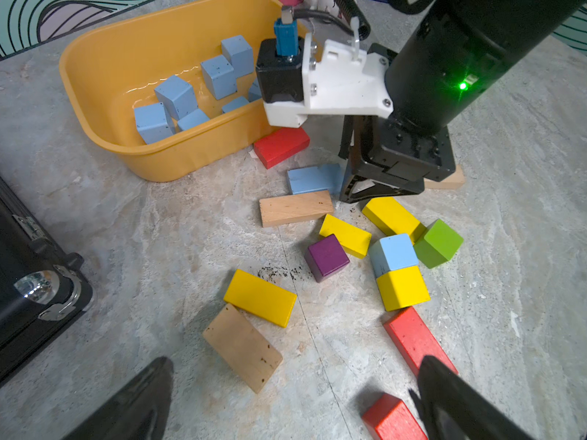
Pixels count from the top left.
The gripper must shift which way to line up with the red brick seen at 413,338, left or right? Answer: Right
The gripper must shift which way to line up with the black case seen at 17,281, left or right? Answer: Left
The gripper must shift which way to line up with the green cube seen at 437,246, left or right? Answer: Right
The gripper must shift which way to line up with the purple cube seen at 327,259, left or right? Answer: Right
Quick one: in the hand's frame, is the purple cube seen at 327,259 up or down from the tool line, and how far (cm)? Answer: Down 3.8 centimeters
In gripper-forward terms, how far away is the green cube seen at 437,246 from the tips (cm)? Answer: Approximately 13.7 centimeters
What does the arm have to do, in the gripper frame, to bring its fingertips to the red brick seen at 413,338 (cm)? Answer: Right 10.3 centimeters, then down 9.2 centimeters, then forward 8.8 centimeters
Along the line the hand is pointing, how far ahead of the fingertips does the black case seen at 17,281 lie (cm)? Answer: Approximately 6.5 centimeters
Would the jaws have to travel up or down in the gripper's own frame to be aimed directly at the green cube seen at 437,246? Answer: Down
